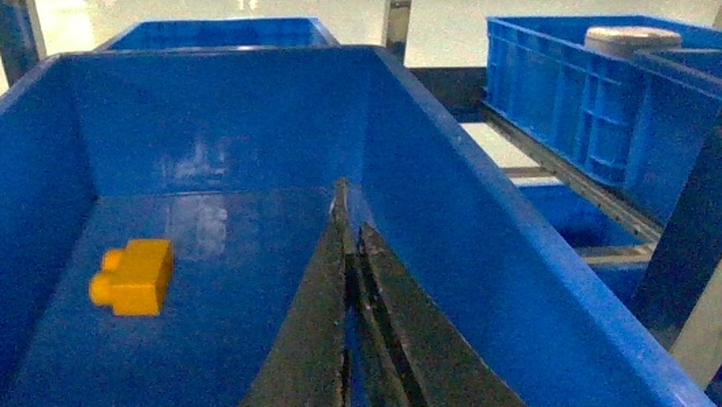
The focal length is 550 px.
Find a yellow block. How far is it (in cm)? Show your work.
Location: (131, 276)
Edges: (131, 241), (131, 316)
Span in pixels = 316 - 241 = 75 px
Actual span ≈ 6.7 cm
Depth = focal length * actual span / span in pixels = 550 * 6.7 / 75 = 49.1 cm
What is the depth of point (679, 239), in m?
0.312
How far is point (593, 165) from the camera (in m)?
0.700
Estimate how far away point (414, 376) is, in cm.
6.6
